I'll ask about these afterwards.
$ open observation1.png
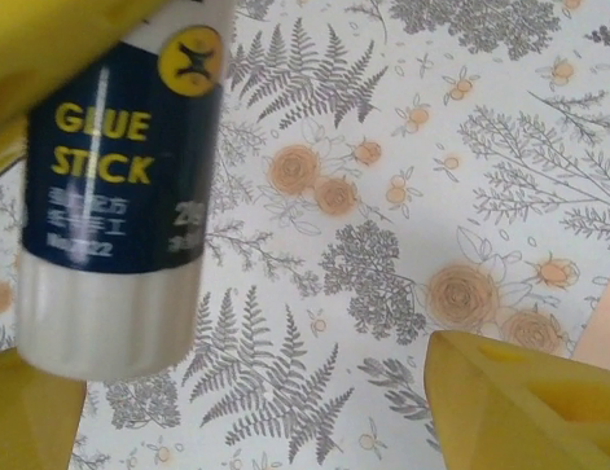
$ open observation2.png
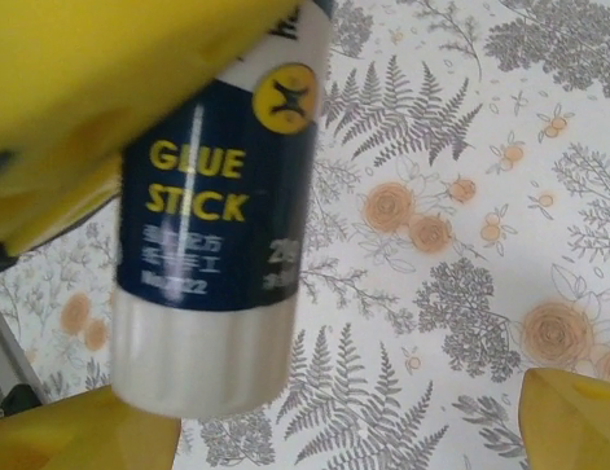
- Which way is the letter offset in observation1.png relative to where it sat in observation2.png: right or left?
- Left
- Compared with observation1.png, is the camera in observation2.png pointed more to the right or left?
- Left
